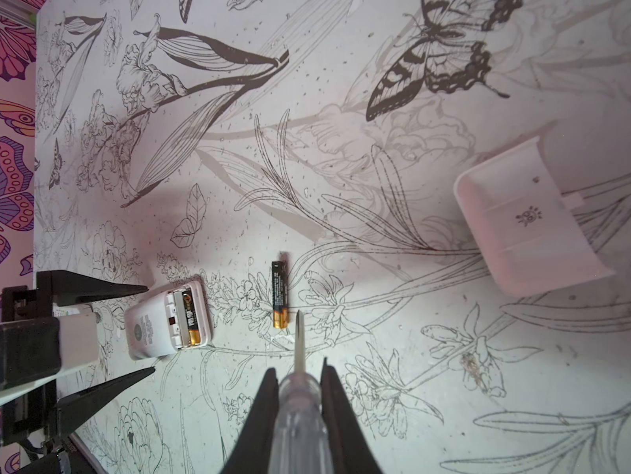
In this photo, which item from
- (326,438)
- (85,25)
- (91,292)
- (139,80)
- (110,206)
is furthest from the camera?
(85,25)

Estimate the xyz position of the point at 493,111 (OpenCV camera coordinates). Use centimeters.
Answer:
(8.3, -5.5, 12.9)

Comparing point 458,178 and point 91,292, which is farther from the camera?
point 91,292

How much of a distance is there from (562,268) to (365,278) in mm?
86

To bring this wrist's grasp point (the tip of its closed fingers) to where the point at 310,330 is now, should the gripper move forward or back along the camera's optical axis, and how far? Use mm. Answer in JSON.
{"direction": "forward", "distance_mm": 86}

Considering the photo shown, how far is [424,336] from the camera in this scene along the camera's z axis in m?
0.15

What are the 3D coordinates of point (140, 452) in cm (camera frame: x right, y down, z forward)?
(-20.2, 23.2, 29.9)

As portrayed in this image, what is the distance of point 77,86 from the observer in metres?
0.39

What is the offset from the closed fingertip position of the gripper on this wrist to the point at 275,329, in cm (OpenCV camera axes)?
(-2.3, 1.5, 10.1)

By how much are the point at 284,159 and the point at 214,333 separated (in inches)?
6.01

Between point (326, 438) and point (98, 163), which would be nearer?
point (326, 438)

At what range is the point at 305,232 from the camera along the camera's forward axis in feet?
0.60

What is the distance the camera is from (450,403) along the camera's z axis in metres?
0.14

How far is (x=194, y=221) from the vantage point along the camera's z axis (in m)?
0.24

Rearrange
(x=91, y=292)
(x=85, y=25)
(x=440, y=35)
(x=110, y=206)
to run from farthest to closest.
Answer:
(x=85, y=25) > (x=110, y=206) > (x=91, y=292) > (x=440, y=35)

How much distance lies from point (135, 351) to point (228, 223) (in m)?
0.17

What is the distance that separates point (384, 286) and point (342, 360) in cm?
5.2

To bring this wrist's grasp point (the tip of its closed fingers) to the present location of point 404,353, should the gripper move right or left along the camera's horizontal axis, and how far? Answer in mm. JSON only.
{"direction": "right", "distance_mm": 56}

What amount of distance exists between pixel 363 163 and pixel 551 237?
0.303 feet

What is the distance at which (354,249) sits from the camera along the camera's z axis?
16.5 centimetres

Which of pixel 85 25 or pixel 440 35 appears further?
pixel 85 25

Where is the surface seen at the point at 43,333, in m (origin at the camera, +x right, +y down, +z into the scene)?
(-0.158, 0.052, 0.146)

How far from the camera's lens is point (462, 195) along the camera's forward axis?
5.31 inches

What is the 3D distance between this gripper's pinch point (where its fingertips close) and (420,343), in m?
0.08

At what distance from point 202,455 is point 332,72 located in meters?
0.32

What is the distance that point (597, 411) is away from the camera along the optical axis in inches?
4.54

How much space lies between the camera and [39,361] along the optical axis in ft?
0.47
